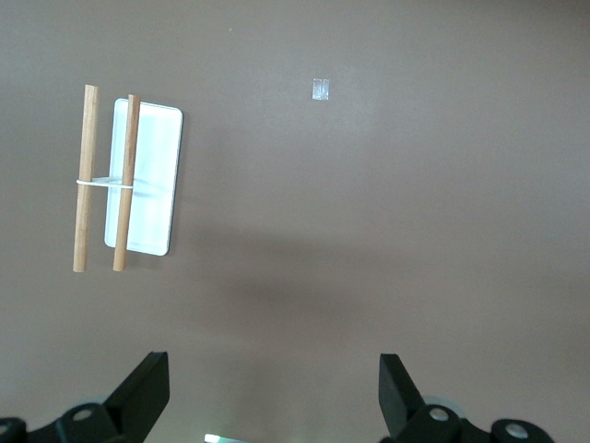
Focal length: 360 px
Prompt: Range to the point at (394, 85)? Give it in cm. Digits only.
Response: 54.1

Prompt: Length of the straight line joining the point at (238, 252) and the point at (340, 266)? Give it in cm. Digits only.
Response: 17.1

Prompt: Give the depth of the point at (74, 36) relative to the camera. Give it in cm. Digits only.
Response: 54.3

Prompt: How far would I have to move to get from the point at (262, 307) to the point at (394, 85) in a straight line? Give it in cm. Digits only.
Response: 41.5

